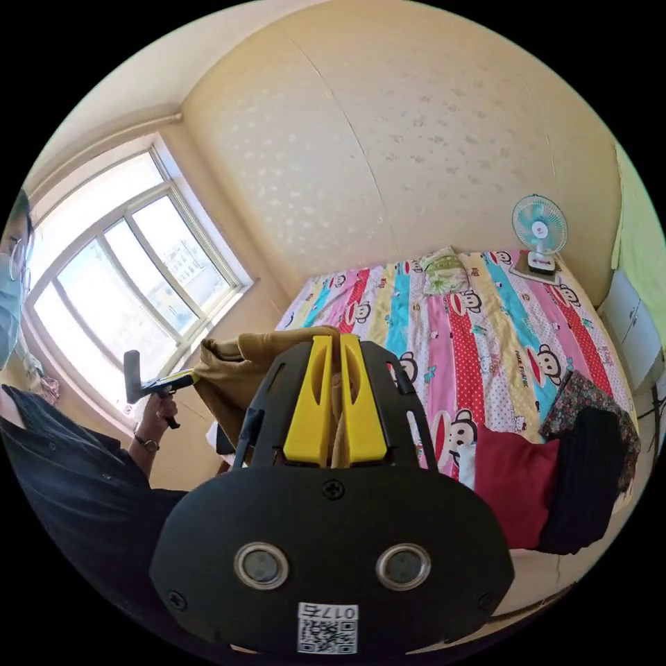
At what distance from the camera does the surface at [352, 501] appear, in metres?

about 0.042 metres

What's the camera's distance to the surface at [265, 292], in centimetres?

about 225.8 centimetres

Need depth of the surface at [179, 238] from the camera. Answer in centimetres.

about 167.8 centimetres

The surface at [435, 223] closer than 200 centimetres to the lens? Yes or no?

yes

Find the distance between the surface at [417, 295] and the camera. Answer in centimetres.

about 128.2 centimetres

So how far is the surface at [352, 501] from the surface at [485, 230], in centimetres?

about 191.2 centimetres

